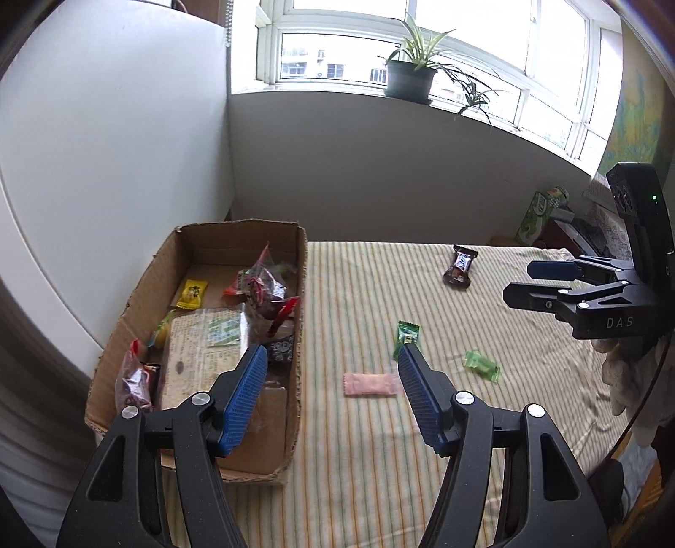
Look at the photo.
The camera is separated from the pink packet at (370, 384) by 225 millimeters.
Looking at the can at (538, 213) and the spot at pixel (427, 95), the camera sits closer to the spot at pixel (427, 95).
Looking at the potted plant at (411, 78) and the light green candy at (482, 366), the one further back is the potted plant.
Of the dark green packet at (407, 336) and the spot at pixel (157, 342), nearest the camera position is the spot at pixel (157, 342).
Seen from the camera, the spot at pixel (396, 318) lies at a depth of 285 millimeters.
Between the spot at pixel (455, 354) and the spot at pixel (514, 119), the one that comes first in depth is the spot at pixel (455, 354).
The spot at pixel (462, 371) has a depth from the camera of 240 millimeters.
